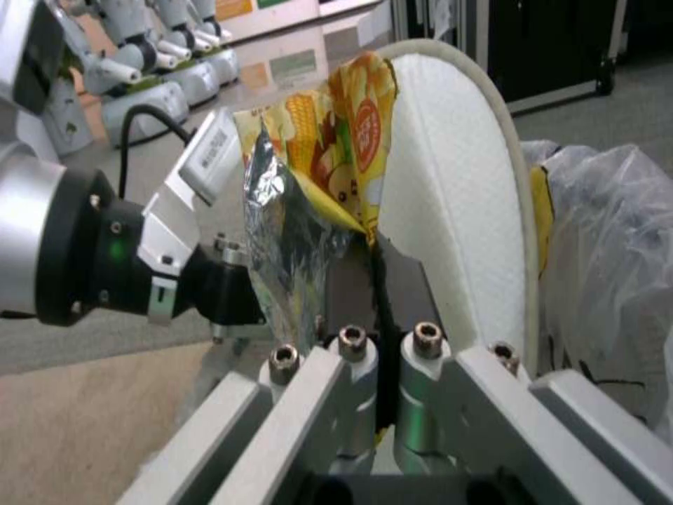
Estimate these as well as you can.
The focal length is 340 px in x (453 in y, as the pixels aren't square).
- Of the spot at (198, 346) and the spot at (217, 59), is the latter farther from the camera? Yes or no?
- yes
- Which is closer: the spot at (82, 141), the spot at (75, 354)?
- the spot at (75, 354)
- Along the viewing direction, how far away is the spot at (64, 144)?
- about 234 cm
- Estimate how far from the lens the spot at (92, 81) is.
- about 217 cm
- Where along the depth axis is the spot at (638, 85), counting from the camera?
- about 122 cm
